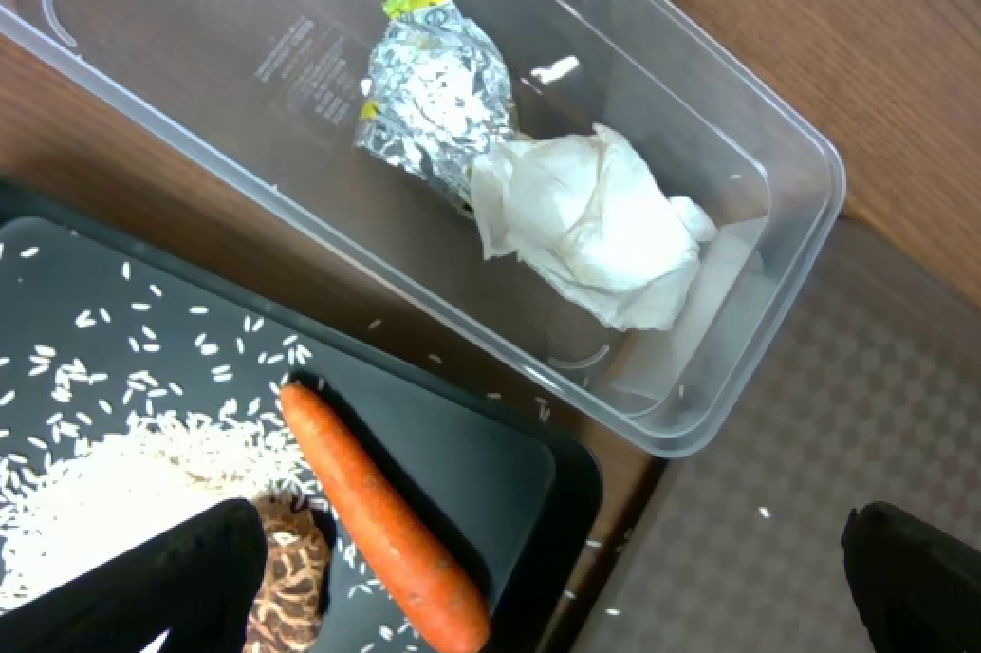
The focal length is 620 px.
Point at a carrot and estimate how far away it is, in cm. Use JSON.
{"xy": [431, 589], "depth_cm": 25.2}
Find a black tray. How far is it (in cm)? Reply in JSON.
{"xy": [499, 481], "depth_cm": 28.7}
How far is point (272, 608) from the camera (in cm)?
25.2
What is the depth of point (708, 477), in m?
0.315
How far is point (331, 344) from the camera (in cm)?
26.8
